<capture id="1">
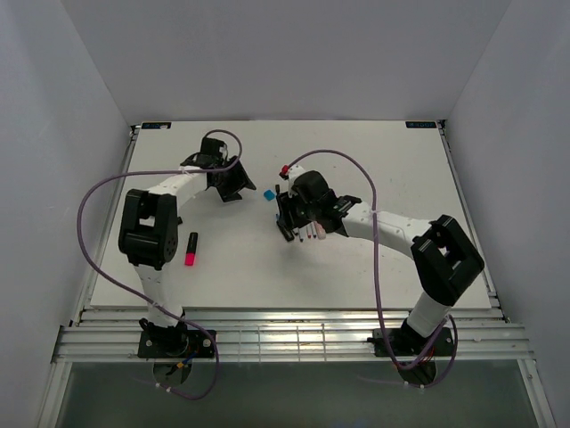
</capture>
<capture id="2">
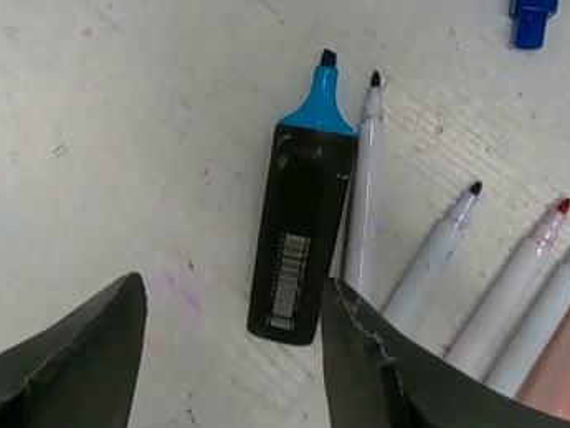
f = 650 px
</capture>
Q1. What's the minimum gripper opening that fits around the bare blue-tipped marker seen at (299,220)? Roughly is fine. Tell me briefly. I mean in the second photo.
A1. Around 3 centimeters, I'd say.

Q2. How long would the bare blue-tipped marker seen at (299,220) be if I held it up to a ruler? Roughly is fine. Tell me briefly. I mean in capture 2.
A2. 10 centimeters.

